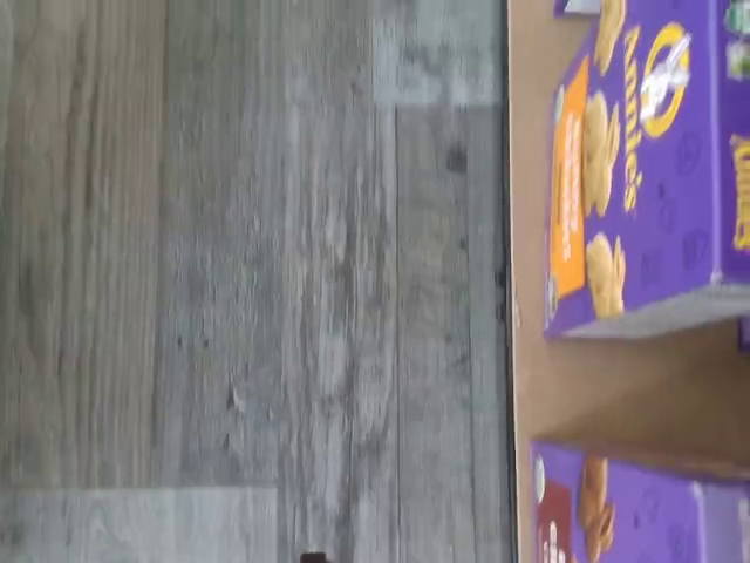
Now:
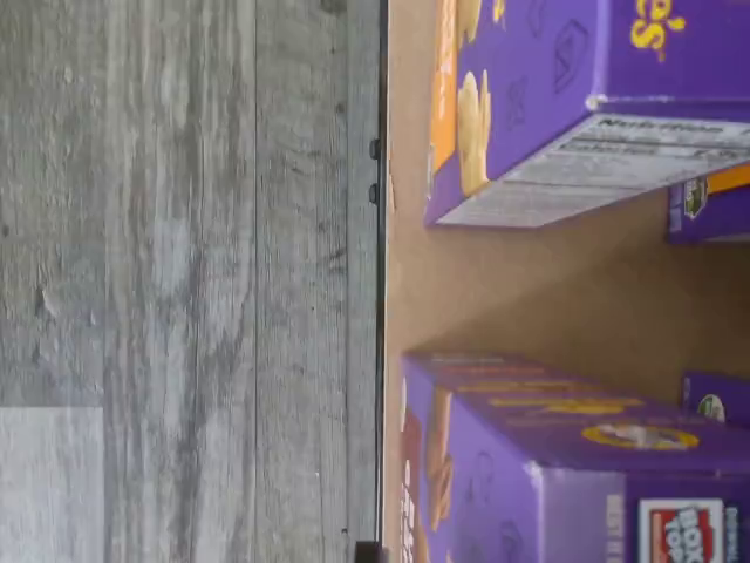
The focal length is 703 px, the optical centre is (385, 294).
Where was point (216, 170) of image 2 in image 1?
[366, 295]
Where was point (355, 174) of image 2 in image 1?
[475, 295]
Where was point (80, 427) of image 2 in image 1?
[258, 504]
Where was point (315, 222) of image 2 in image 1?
[444, 334]
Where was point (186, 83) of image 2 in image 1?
[344, 229]
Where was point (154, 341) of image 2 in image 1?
[317, 433]
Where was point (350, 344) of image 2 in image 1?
[476, 435]
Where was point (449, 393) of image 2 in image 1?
[604, 457]
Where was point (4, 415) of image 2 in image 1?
[197, 494]
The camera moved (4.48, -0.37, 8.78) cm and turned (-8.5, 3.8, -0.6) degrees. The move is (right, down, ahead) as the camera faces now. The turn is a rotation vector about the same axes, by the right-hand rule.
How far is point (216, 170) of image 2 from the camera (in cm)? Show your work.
In image 1: (366, 295)
Lens distortion: small
Corrected for the turn = (366, 295) rotated by (8.5, -3.8, 0.6) degrees = (319, 189)
Parallax in x = 319 − 216 = 103 px
Pixels from centre = 319 − 385 = -66 px
Depth = (focal length × move right − pixels from centre × move ahead) / parallax = (703 × 4.48 − (-66) × 8.78) / 103 = (3149.44 − (-579.48)) / 103 = 3728.92 / 103 = 36.2 cm
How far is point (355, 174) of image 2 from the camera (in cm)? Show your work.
In image 1: (475, 295)
Lens distortion: small
Corrected for the turn = (475, 295) rotated by (8.5, -3.8, 0.6) degrees = (429, 191)
Parallax in x = 429 − 355 = 74 px
Pixels from centre = 429 − 385 = 44 px
Depth = (focal length × move right − pixels from centre × move ahead) / parallax = (703 × 4.48 − 44 × 8.78) / 74 = (3149.44 − 386.32) / 74 = 2763.12 / 74 = 37.3 cm
